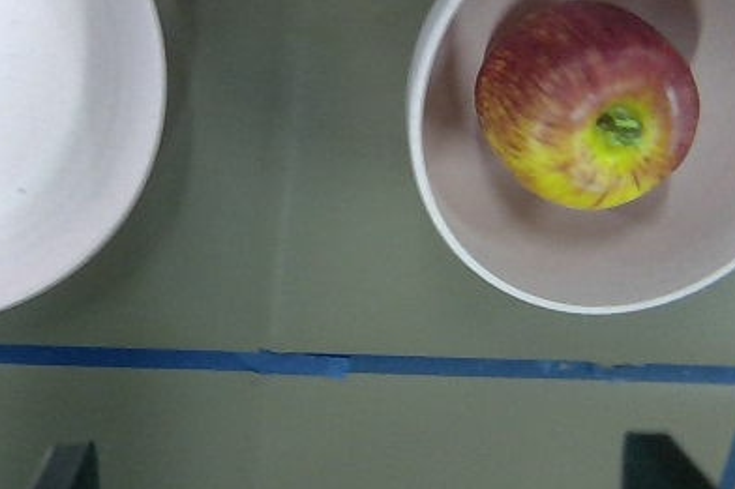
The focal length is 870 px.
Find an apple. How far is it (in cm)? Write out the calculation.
Location: (587, 98)
Edges: (518, 21), (656, 184)
Span in the image = √((656 - 518)² + (184 - 21)²) = 214 px
Physical span ≈ 7.3 cm
Depth = focal length · physical span / span in the image = 870 · 7.3 / 214 = 29.7 cm
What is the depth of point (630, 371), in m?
0.41
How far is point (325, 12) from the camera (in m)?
0.34
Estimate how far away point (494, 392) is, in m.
0.40
